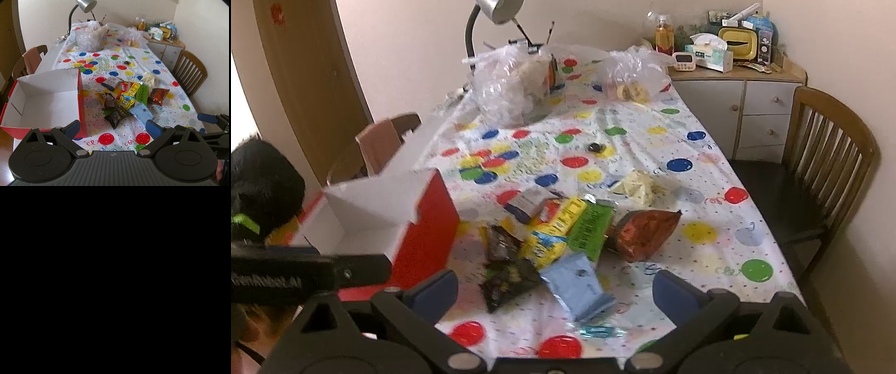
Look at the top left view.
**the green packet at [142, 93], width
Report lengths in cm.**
Approximately 4.2 cm

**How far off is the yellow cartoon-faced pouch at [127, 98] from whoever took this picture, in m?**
Approximately 0.360 m

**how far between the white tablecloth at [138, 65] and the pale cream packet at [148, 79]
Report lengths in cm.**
Approximately 14.2 cm

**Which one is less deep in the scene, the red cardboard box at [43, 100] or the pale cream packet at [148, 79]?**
The red cardboard box

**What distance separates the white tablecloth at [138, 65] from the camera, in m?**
Approximately 0.540 m

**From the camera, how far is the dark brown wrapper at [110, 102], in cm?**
Approximately 33.2 cm

